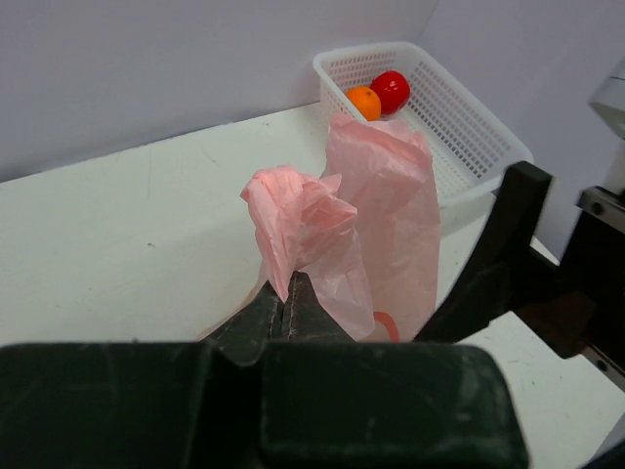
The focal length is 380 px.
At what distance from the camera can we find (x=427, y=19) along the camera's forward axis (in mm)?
739

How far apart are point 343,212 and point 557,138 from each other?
0.67 metres

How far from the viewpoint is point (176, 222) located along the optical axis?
532 mm

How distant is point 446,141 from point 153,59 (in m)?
0.54

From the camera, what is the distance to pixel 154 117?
576 millimetres

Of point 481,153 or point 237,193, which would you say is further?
point 481,153

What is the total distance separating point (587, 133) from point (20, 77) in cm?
79.2

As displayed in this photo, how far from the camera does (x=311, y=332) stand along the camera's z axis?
3.46 inches

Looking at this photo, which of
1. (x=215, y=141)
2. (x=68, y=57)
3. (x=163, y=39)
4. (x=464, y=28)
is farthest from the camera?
(x=464, y=28)

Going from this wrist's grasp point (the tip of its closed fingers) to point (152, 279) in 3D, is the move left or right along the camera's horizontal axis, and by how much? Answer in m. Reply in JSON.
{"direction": "left", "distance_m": 0.186}

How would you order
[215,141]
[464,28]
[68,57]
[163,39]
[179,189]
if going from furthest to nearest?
[464,28] → [215,141] → [179,189] → [163,39] → [68,57]

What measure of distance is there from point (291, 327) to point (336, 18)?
646 millimetres

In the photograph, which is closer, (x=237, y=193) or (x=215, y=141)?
(x=237, y=193)

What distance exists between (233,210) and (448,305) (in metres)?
0.41

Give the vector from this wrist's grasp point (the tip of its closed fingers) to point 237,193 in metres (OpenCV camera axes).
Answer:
(-0.097, -0.084, 0.433)

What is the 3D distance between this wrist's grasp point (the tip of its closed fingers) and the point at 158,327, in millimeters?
357

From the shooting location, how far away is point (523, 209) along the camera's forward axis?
0.606ft

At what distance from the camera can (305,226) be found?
138 millimetres

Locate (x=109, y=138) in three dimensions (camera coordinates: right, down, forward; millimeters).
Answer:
(-288, -147, 560)

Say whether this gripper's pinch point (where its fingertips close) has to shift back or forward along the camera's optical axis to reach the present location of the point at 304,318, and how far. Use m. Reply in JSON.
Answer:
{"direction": "back", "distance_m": 0.052}

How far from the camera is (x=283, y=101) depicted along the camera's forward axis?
702 mm

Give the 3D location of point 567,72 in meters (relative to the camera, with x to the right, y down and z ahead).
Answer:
(0.413, -0.260, 0.596)

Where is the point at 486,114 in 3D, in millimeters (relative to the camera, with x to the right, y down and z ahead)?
(324, -219, 678)

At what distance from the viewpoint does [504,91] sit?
680 mm

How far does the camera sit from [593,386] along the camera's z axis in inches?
21.62

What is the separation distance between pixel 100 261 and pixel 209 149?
9.63 inches

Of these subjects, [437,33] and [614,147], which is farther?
[437,33]
